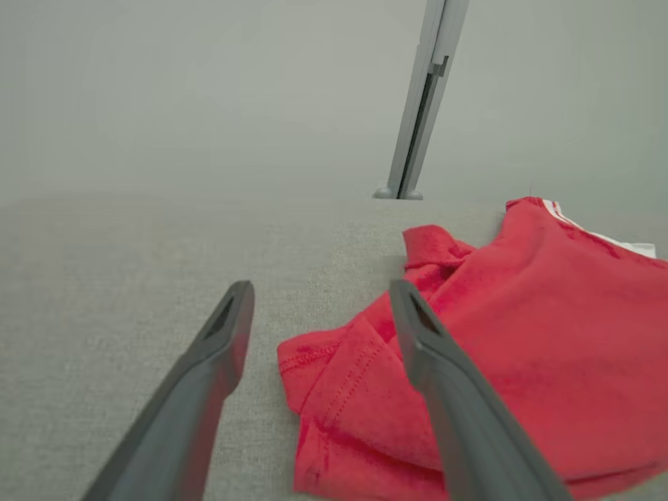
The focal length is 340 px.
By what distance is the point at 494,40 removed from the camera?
62.4 centimetres

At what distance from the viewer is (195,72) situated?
60.6 cm

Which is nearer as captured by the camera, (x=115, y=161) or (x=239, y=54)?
(x=239, y=54)

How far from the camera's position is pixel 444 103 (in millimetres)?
681

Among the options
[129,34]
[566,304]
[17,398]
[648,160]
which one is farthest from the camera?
[648,160]

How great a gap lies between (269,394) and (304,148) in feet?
1.953

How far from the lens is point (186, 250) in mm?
290

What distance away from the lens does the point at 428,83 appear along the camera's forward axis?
67.7 cm

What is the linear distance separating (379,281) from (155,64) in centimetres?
58.9

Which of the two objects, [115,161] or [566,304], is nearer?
[566,304]

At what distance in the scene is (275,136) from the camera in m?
0.685

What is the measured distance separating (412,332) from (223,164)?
2.290 ft

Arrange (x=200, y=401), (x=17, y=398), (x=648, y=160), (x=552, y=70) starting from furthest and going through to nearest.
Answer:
(x=648, y=160), (x=552, y=70), (x=17, y=398), (x=200, y=401)

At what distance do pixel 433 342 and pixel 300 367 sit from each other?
0.365ft

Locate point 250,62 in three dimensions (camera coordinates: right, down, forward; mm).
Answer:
(-148, -333, 609)

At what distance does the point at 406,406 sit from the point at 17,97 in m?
0.828

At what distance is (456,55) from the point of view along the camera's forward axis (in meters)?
0.634

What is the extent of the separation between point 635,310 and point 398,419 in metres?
0.221

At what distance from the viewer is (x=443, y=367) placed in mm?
74

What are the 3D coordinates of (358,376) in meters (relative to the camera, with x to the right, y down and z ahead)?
(0.012, 0.063, 0.165)

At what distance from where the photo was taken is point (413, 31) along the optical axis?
1.997 ft

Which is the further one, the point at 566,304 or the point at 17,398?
the point at 566,304

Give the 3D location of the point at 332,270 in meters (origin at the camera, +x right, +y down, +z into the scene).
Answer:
(-0.001, 0.017, 0.284)
